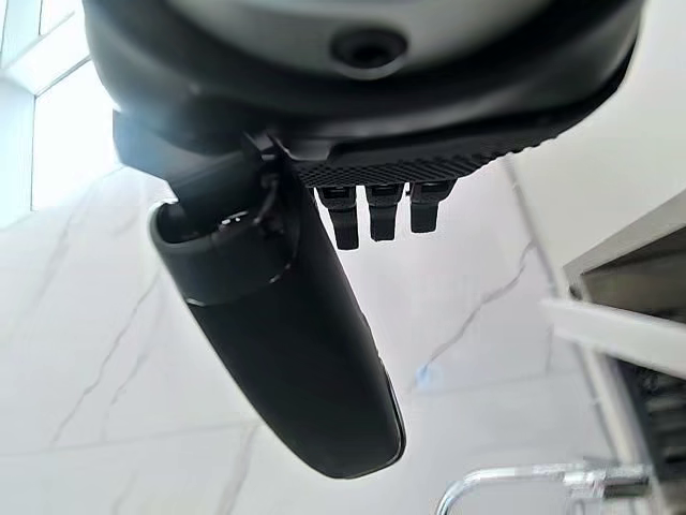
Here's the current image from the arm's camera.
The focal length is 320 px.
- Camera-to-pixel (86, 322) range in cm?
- 86.1 cm
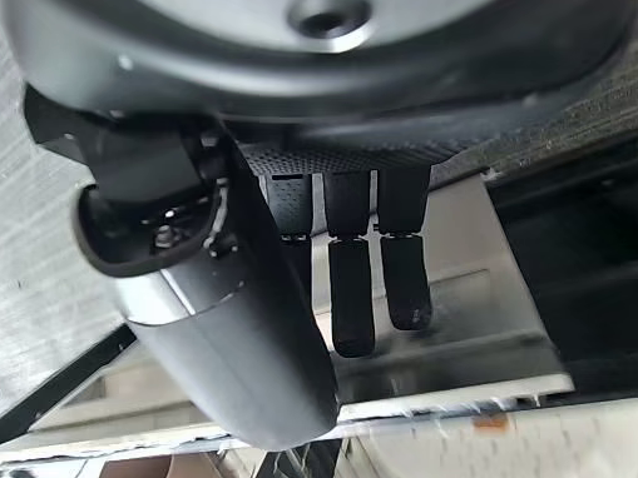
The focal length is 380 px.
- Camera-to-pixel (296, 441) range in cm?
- 8.4 cm
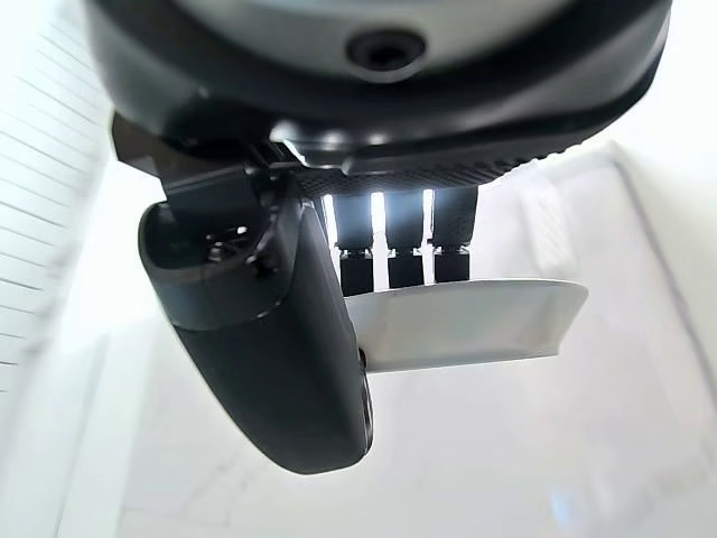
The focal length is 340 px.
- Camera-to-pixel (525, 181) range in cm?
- 74.9 cm
